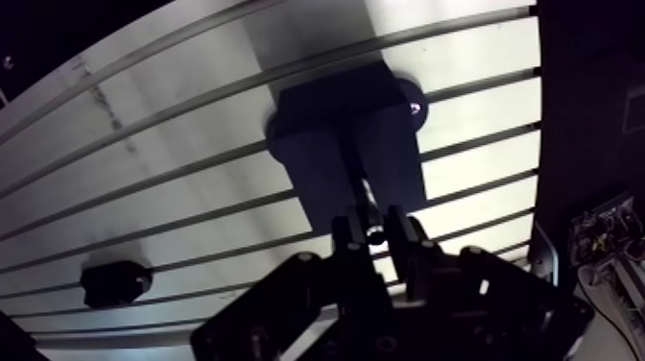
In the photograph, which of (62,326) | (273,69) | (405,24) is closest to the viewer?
(405,24)

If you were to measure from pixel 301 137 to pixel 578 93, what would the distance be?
160.5cm

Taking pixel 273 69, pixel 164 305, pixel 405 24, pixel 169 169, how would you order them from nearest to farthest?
1. pixel 405 24
2. pixel 273 69
3. pixel 169 169
4. pixel 164 305

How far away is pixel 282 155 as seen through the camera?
19.9cm

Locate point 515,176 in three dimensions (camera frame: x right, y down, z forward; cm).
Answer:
(19.1, -0.7, 30.1)

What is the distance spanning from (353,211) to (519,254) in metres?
0.30

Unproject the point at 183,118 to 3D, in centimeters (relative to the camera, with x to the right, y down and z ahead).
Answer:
(-9.2, -4.9, 25.9)

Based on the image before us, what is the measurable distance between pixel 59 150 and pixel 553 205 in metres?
2.01

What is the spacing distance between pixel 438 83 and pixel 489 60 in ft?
0.15

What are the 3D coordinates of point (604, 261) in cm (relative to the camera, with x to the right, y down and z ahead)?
(160.6, 42.1, 149.2)

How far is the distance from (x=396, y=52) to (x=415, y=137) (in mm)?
75

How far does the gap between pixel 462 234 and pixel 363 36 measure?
8.65 inches

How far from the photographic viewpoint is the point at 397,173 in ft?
0.68

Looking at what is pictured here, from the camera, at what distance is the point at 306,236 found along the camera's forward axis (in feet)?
1.11

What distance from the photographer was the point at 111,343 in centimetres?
45.6

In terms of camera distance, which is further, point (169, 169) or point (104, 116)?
point (169, 169)

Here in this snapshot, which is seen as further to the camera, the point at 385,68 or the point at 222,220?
the point at 222,220

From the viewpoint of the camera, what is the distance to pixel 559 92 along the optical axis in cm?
123.8

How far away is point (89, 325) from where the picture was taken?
44.4 centimetres

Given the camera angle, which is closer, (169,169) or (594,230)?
(169,169)

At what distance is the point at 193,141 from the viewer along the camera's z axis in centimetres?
27.1

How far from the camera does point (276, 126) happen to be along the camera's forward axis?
0.675ft

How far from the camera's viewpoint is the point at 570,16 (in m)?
1.04
